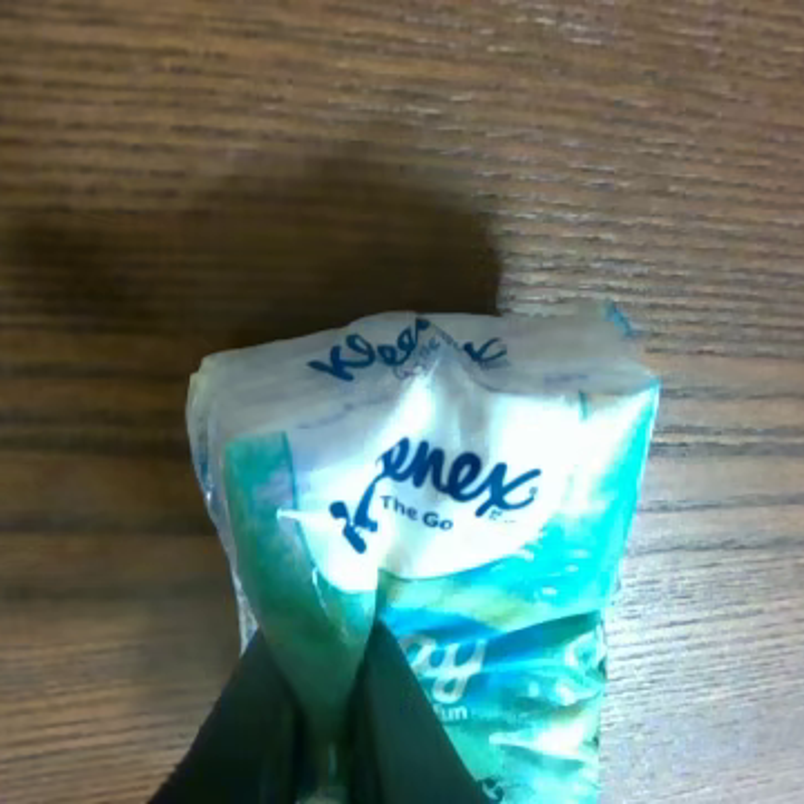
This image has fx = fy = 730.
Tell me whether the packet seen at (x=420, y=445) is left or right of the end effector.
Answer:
right
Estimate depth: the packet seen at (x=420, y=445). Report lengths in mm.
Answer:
76
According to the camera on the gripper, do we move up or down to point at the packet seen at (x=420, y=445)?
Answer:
up
